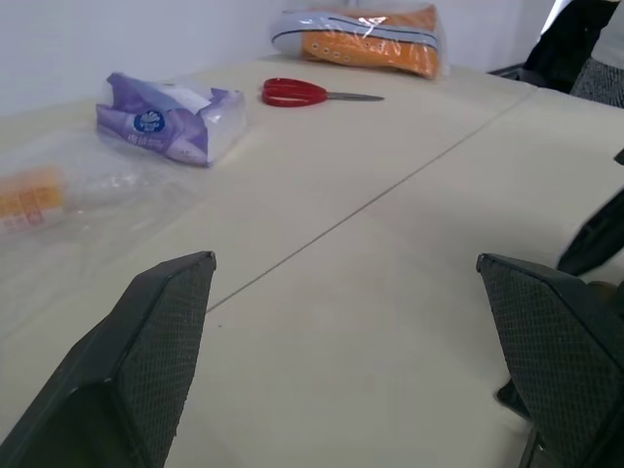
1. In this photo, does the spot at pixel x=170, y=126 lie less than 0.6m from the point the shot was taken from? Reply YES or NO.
YES.
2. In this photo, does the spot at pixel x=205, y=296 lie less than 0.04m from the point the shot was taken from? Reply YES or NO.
NO.
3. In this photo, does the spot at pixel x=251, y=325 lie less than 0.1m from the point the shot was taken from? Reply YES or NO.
NO.
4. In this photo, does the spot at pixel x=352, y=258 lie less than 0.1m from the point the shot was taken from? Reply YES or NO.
NO.
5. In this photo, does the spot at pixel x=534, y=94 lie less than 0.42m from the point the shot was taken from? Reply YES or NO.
NO.
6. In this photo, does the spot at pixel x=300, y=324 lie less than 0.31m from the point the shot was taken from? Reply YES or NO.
YES.
